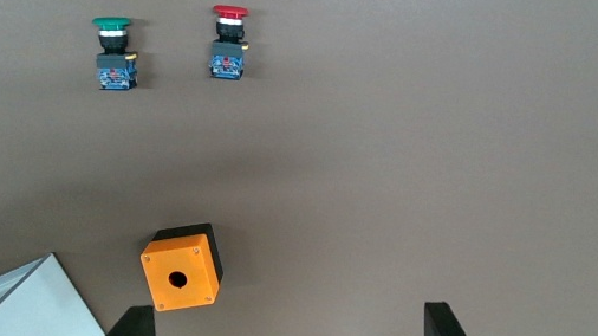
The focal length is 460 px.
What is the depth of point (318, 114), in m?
0.549
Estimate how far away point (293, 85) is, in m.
0.540
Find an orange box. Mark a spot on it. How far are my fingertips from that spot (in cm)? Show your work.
Where the fingertips would meet: at (290, 311), depth ~ 16.4 cm
Orange box: at (182, 267), depth ~ 53.1 cm
Forward = object depth - fingertip depth = 53.1 - 16.4 = 36.7 cm
Right of the fingertips ~ -15.0 cm
Down from the fingertips ~ 8.3 cm
Distance = sqrt(forward**2 + right**2 + down**2) = sqrt(36.7**2 + (-15.0)**2 + 8.3**2) = 40.5 cm
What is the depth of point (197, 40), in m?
0.523
